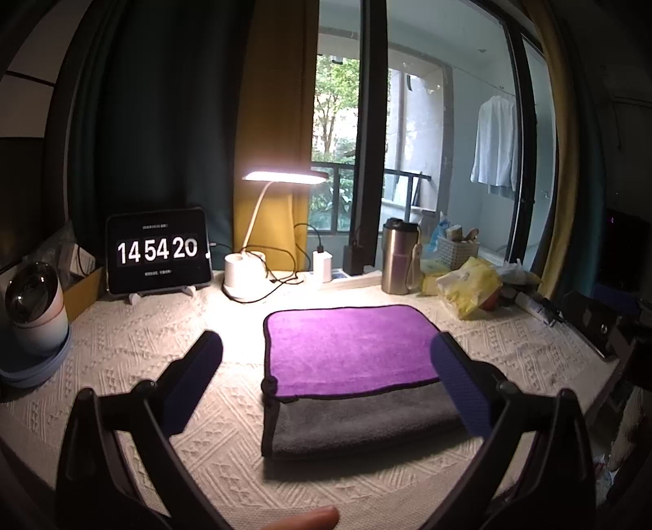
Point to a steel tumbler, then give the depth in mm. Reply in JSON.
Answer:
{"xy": [398, 260], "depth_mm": 526}

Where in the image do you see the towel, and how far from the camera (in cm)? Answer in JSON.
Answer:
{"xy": [351, 347], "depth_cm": 36.2}

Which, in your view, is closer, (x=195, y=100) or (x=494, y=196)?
(x=195, y=100)

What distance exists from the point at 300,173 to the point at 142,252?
37.6 centimetres

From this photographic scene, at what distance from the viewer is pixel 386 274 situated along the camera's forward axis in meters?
0.55

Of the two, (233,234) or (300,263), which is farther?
(300,263)

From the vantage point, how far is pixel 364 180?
26.93 inches

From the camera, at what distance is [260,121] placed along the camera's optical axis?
0.45m

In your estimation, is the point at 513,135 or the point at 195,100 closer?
the point at 195,100

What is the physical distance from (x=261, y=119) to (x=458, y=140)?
2352mm

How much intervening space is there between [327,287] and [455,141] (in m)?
2.35

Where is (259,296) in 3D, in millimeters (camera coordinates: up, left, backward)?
(-66, 131, -493)

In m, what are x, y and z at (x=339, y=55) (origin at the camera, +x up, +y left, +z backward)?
(2.012, -0.143, -1.794)

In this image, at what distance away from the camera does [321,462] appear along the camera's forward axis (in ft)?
0.60

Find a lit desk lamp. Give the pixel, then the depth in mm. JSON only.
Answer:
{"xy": [245, 272], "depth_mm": 508}

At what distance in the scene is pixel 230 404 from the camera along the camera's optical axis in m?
0.24

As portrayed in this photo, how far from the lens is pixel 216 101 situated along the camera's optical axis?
1.377ft

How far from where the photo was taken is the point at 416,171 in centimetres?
247.4

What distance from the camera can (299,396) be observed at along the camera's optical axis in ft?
0.83

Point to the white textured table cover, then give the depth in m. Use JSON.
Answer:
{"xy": [135, 351], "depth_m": 0.277}

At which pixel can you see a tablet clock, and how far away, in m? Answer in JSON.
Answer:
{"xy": [158, 250], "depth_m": 0.456}

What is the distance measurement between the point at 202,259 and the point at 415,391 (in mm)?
482
